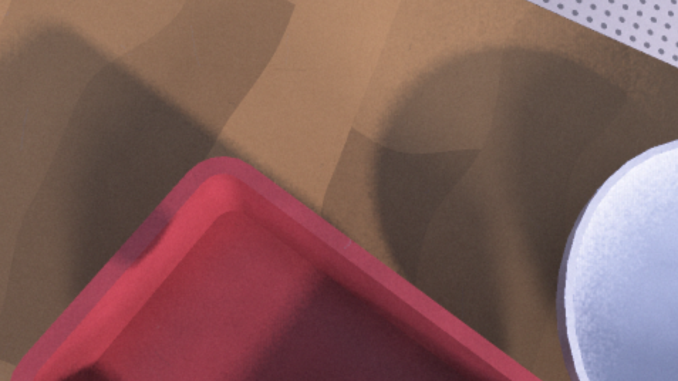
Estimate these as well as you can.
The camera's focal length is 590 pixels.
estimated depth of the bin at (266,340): 22 centimeters
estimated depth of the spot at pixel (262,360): 22 centimeters
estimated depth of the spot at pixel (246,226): 23 centimeters
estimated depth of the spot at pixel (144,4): 26 centimeters
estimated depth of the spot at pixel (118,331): 22 centimeters
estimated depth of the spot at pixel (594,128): 27 centimeters
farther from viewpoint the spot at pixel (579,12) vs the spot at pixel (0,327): The spot at pixel (579,12)
